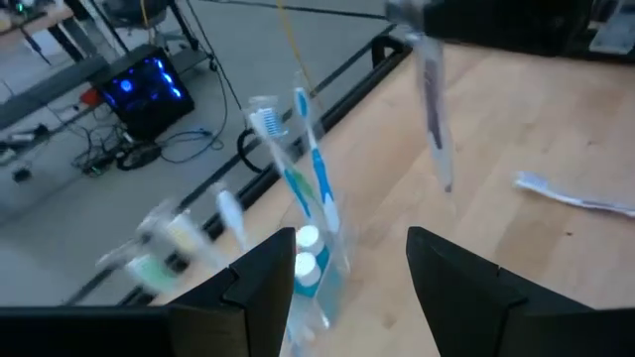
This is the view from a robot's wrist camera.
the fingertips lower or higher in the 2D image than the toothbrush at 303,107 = lower
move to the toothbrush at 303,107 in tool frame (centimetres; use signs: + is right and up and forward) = [-2.6, +1.9, +20.3]
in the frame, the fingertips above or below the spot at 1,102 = below
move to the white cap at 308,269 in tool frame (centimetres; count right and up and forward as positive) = [-2.1, -10.8, +13.5]
